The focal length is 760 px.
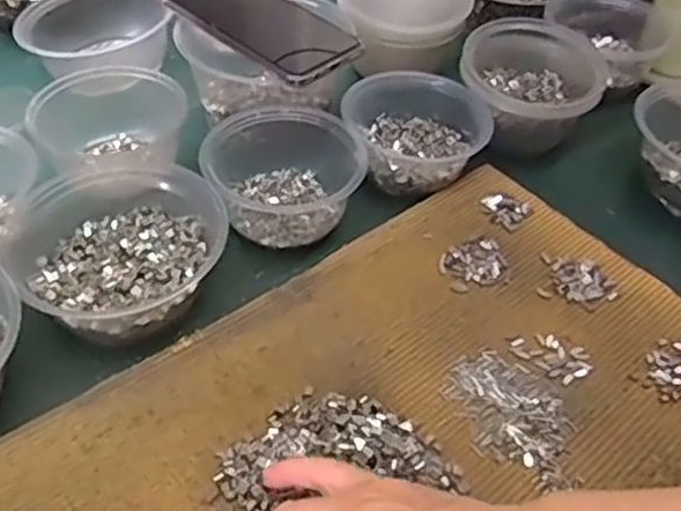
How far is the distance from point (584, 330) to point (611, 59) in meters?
0.305

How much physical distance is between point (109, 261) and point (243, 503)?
0.182 metres

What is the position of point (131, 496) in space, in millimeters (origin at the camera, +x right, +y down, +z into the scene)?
(-110, 125, 409)

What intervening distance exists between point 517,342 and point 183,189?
0.787 feet

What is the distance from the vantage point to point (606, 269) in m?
0.533

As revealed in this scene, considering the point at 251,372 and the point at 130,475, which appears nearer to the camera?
the point at 130,475

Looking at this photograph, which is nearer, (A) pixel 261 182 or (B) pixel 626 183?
(A) pixel 261 182

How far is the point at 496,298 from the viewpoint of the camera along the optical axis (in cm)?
51.4

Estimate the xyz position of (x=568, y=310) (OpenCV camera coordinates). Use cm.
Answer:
(15.1, 3.6, 50.9)

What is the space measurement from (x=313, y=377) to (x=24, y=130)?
271 millimetres

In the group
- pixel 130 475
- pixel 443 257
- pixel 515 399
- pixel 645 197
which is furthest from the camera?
pixel 645 197

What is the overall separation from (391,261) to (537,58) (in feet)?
0.844

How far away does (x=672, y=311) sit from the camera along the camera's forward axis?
20.02 inches

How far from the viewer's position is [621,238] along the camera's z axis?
0.641m

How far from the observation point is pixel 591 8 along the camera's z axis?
0.720 meters

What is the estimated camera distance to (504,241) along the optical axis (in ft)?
1.808

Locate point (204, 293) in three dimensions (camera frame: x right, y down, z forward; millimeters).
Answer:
(-94, 25, 525)

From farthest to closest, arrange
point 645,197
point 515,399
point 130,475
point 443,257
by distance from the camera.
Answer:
point 645,197 → point 443,257 → point 515,399 → point 130,475

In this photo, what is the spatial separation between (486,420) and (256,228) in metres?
0.206

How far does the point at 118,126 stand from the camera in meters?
0.626

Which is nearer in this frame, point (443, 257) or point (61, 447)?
point (61, 447)

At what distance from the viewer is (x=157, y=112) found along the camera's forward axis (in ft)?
2.034

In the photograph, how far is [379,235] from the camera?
0.548 metres
